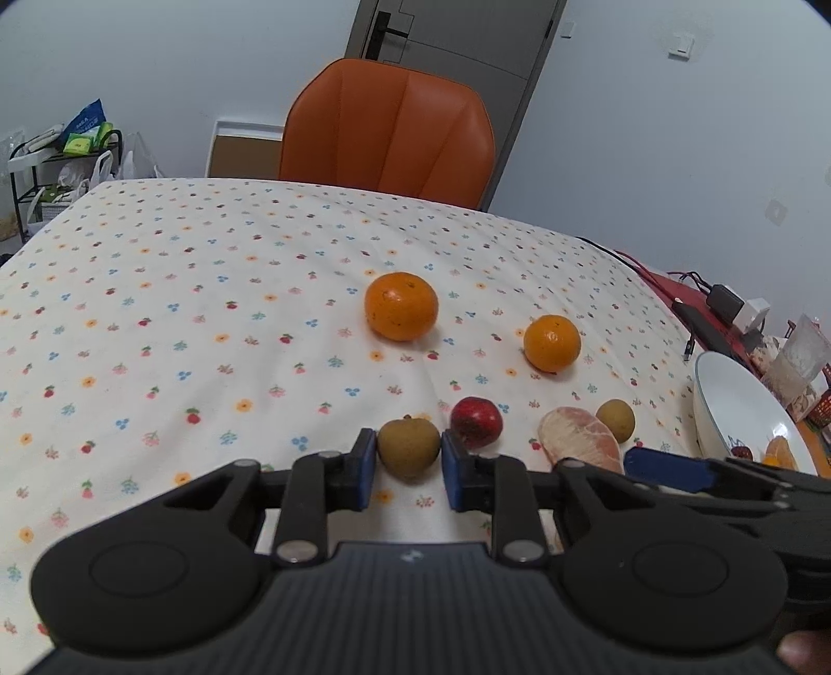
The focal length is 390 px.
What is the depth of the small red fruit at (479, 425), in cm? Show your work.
Actual span ≈ 2.7 cm
Endpoints: (458, 402), (495, 441)
Apparent span = √((495 - 458)² + (441 - 402)²) = 54 px
Distance from the camera = focal length × actual span / apparent span = 390 × 2.7 / 54 = 19.5 cm
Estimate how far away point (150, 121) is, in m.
1.239
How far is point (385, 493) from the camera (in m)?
0.158
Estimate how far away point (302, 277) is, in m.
0.259
